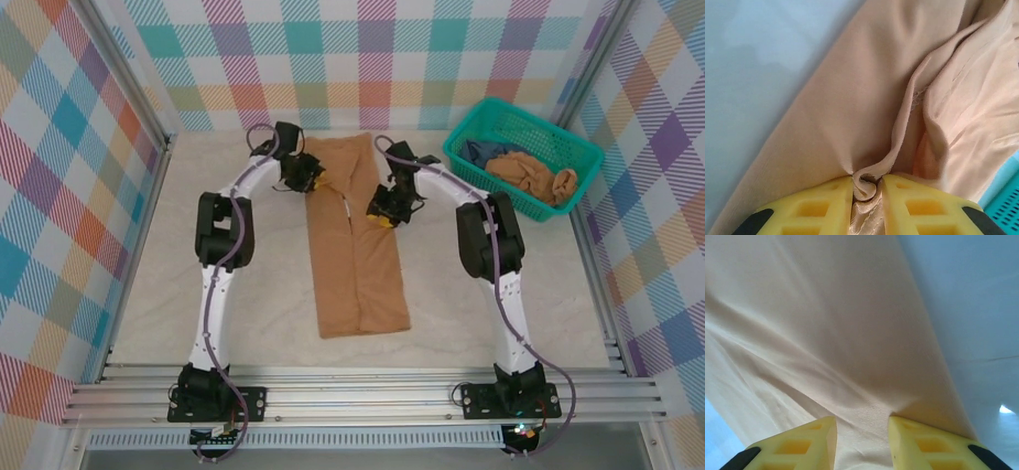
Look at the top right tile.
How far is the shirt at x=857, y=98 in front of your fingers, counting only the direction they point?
6 millimeters ahead.

